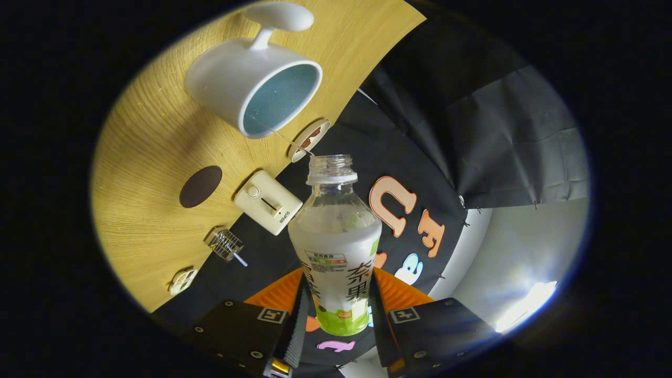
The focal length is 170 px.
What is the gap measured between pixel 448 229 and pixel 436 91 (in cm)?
105.0

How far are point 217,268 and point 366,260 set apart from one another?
73.2 centimetres

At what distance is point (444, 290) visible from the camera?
4.457 ft

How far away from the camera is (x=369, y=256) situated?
9.4 centimetres

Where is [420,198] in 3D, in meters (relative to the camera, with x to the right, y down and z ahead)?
(0.483, 0.021, 0.962)

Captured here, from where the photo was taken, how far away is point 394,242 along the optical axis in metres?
0.83

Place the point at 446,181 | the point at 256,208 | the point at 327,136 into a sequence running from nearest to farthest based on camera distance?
the point at 256,208 < the point at 327,136 < the point at 446,181

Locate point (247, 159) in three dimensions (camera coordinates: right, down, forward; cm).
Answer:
(-18.5, -8.3, 30.0)

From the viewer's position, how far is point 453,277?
1398mm

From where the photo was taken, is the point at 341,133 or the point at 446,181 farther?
the point at 446,181

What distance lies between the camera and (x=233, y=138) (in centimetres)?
20.6

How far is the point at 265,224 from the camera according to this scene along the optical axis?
381 mm

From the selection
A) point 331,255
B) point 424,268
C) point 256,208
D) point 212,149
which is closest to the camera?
point 331,255

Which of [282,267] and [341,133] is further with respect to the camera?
[341,133]

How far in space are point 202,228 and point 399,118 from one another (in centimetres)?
108.4

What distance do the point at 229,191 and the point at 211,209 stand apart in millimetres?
64

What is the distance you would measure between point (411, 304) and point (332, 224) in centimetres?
7.4

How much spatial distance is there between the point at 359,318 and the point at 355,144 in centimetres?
82.8

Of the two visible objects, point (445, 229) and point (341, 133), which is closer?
point (341, 133)

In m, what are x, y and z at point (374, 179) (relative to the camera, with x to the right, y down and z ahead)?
(0.169, -0.094, 0.843)

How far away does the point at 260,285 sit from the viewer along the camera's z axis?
0.56m

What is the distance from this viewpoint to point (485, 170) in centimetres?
79.6

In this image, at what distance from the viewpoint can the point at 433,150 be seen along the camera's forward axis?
0.95m
